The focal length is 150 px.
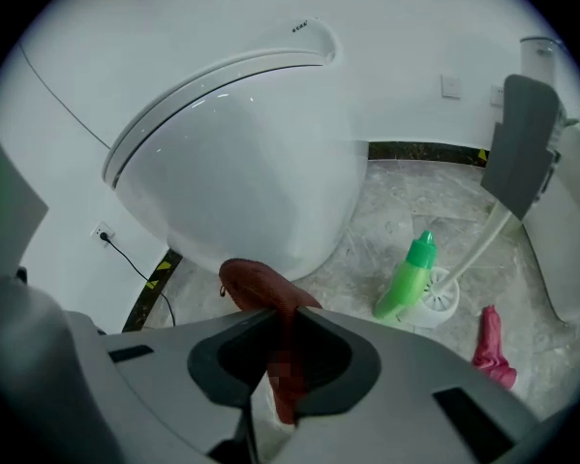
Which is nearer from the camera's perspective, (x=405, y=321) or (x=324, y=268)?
(x=405, y=321)

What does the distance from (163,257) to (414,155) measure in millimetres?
1372

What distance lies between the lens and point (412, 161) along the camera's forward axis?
548 mm

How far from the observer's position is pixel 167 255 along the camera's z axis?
2.098 ft

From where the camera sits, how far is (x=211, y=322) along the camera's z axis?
0.07 metres

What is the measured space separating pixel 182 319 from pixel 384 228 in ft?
2.62

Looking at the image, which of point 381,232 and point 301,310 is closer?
point 301,310

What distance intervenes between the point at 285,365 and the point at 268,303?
0.05 meters

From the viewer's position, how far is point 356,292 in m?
0.32

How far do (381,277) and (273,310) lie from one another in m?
0.33

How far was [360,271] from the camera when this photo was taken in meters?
0.35

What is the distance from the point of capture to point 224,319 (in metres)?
0.07

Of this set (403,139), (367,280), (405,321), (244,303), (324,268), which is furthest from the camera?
(403,139)

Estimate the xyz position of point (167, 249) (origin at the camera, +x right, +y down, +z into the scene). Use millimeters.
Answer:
(-652, 90, 640)

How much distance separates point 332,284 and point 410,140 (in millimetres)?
734

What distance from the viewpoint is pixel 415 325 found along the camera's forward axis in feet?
0.72

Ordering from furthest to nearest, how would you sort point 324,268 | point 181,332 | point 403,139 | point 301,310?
point 403,139 → point 324,268 → point 301,310 → point 181,332

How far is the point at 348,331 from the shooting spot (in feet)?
0.20

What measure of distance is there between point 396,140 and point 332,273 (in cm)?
68.3

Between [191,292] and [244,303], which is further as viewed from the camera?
[191,292]

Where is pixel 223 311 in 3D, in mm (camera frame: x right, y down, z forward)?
(-218, 258, 417)

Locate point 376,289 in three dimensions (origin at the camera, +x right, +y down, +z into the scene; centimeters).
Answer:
(20.9, 13.9, 31.0)

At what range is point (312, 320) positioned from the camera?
8.0cm
